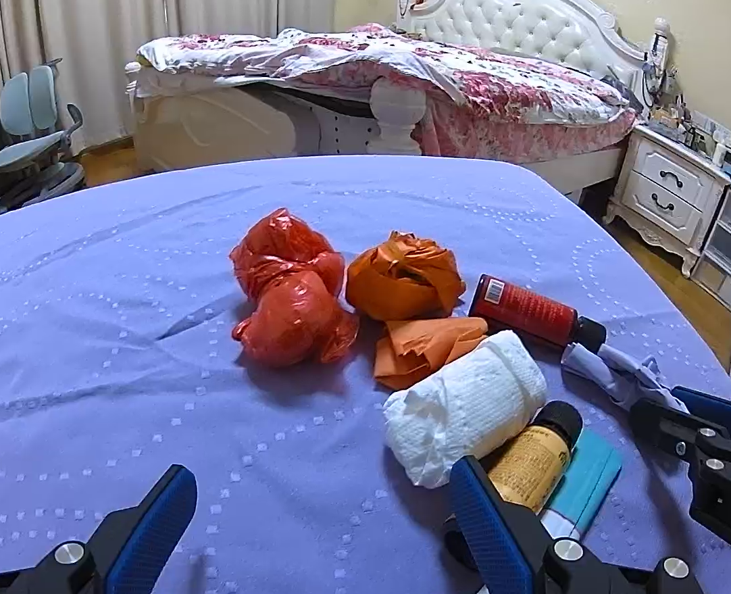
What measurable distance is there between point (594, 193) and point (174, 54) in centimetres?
202.4

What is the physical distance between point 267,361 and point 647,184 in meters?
2.056

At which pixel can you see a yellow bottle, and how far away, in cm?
[539,455], 12.0 cm

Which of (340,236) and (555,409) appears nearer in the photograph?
(555,409)

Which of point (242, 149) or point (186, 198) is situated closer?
point (186, 198)

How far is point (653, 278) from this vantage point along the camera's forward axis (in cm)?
148.7

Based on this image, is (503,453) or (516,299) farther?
(516,299)

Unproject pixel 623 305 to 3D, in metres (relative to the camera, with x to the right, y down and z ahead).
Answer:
(0.166, -0.001, 0.230)

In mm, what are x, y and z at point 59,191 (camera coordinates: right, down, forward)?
(-1513, -609, 1640)

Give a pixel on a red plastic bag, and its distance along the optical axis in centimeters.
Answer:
(292, 299), 16.2 centimeters

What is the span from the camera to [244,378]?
6.49 inches

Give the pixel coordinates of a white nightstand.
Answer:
(667, 184)

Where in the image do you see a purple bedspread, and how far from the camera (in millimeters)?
(46,380), 151 millimeters

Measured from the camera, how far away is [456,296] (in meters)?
0.196

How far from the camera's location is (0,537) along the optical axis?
0.088 metres

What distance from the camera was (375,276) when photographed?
6.91 inches

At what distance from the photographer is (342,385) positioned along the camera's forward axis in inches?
6.54

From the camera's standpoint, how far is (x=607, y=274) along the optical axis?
0.255 m

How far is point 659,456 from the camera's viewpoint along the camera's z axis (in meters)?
0.144

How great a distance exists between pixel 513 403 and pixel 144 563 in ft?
0.387

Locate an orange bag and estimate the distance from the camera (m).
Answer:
(404, 279), 0.179 m

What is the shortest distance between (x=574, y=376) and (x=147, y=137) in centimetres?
213.6

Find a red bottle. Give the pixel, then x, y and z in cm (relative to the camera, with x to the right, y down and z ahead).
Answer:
(532, 313), at (8.0, 0.6, 18.6)
